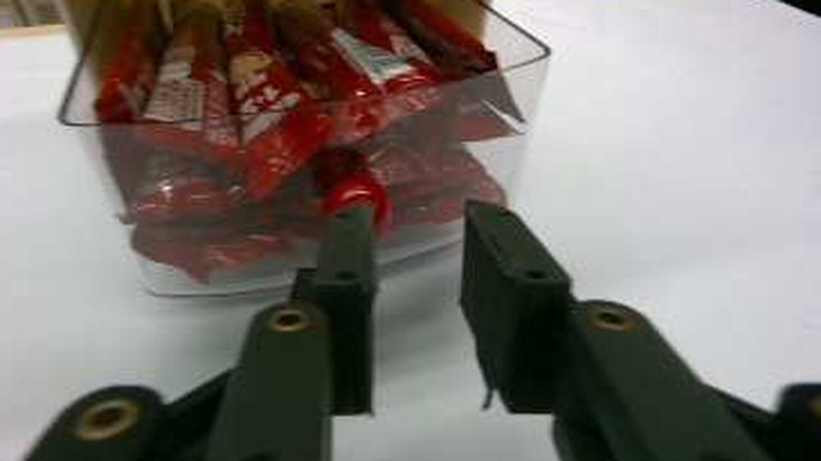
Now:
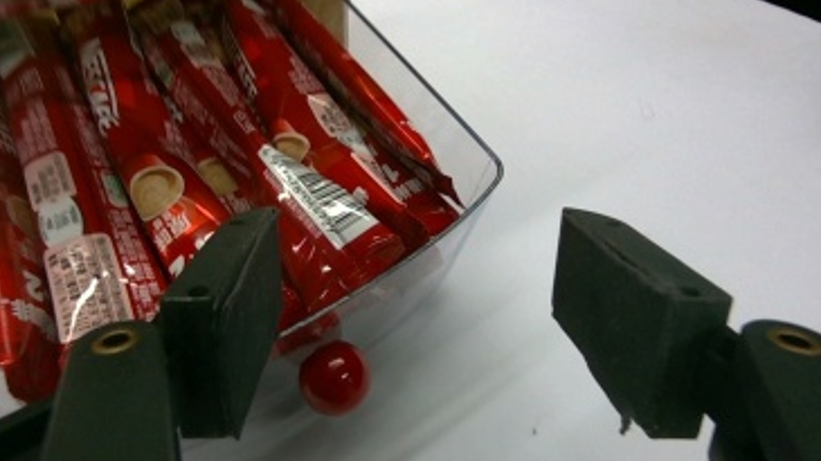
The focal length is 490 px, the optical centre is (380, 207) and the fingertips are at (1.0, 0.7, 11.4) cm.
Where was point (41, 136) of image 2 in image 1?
[185, 40]
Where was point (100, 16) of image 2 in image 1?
out of view
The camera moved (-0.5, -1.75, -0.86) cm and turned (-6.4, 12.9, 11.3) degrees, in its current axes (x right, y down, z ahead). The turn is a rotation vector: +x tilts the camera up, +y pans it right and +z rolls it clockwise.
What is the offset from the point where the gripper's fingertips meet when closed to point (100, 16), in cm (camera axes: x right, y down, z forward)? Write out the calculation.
In image 1: out of view, so can't triangulate
Depth by eye ~ 15.5 cm
Right of the camera ~ -9.0 cm
Down from the camera ~ -6.1 cm
Offset = (right, down, depth) - fingertips = (-9.0, -6.1, 15.5) - (1.0, 0.7, 11.4) = (-10.0, -6.8, 4.1) cm
Between the fingers? no
